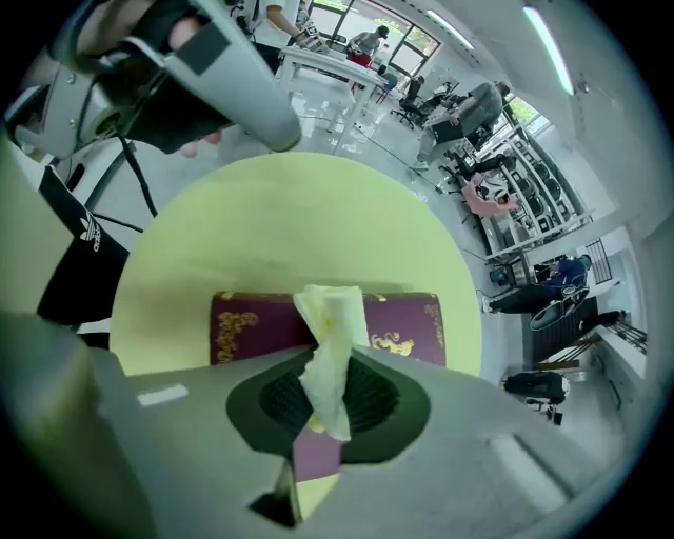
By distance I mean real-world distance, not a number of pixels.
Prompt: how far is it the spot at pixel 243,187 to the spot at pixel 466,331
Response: 43.2 cm

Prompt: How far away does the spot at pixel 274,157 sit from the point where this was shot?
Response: 19.8 cm

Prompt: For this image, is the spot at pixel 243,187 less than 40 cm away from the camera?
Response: yes

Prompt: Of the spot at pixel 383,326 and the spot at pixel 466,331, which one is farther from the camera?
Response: the spot at pixel 466,331

